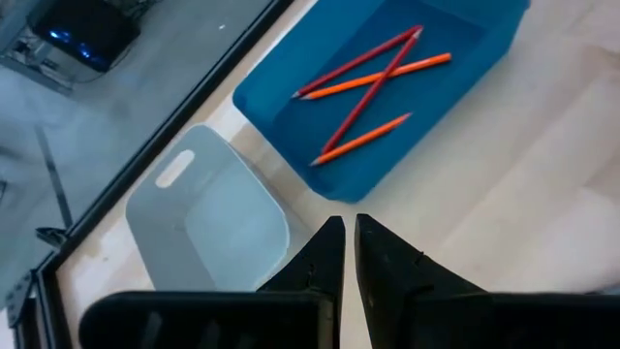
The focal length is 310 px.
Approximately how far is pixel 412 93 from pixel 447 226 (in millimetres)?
145

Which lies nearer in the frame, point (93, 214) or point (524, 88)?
point (524, 88)

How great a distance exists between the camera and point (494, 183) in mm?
276

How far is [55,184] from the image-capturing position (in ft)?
7.370

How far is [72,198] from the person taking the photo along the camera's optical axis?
6.884ft

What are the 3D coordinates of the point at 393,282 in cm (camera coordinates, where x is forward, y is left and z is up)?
(6.7, -1.7, -2.2)

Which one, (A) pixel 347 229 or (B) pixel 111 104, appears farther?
(B) pixel 111 104

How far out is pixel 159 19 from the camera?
2426 mm

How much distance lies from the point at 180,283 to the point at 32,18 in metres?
2.812

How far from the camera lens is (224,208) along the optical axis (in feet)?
1.274

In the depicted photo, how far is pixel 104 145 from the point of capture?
2.154 m

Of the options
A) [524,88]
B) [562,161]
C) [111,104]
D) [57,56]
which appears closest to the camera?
[562,161]

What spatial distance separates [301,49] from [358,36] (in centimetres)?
7.9

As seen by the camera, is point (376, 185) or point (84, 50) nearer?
point (376, 185)

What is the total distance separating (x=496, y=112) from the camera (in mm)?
296

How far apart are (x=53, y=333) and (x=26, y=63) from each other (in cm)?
303.3

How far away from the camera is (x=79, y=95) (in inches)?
100.96

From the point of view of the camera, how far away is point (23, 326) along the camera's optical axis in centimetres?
45.8

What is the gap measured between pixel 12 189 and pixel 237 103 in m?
3.155

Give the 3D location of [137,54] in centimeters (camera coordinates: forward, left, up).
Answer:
(239.2, 135.5, 94.5)

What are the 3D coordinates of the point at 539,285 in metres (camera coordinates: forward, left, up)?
(0.239, -0.174, -0.083)

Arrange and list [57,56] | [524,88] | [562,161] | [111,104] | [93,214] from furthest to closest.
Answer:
[57,56] > [111,104] > [93,214] > [524,88] > [562,161]

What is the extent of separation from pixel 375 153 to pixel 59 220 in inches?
99.33
